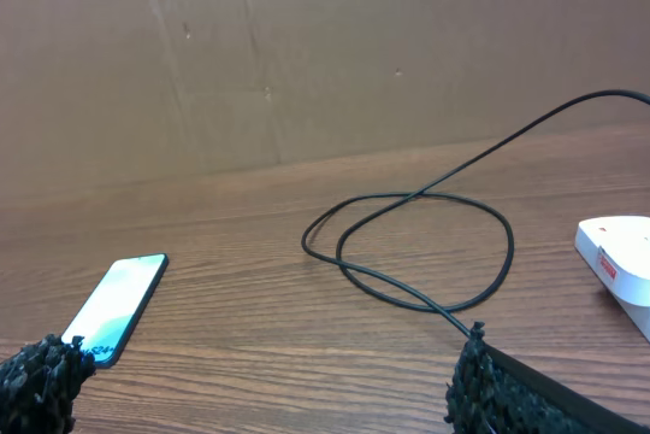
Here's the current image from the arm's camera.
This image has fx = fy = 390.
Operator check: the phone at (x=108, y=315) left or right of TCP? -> left
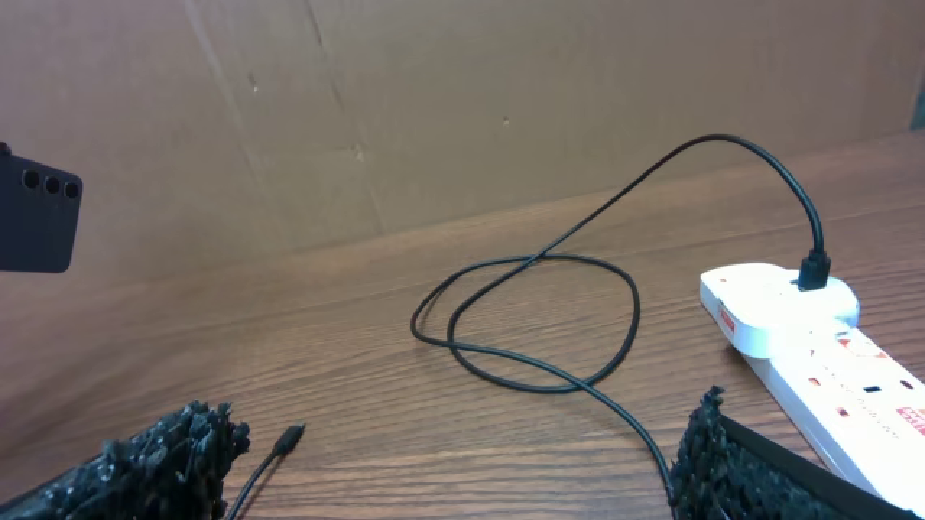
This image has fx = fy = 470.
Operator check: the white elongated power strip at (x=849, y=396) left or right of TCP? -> right
